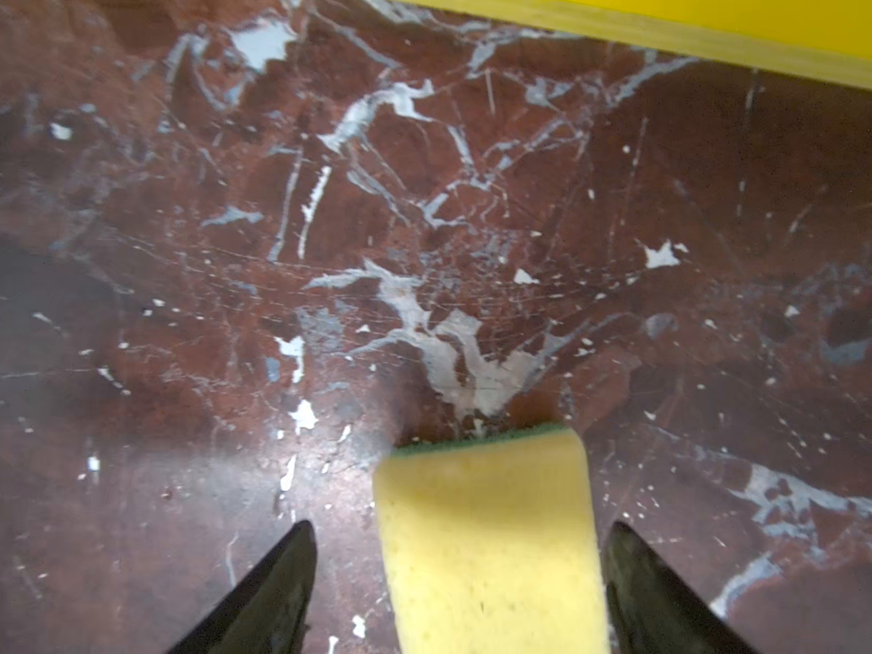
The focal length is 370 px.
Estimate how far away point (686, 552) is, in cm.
14.3
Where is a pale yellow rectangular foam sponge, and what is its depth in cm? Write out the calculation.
Location: (486, 522)
Edge pixels: (385, 566), (596, 538)
Size in the image = √((596 − 385)² + (566 − 538)²) = 213 px
Actual size ≈ 6.9 cm
Depth = focal length × actual size / size in the image = 370 × 6.9 / 213 = 12.0 cm
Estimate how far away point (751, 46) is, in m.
0.120
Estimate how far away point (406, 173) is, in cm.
13.2
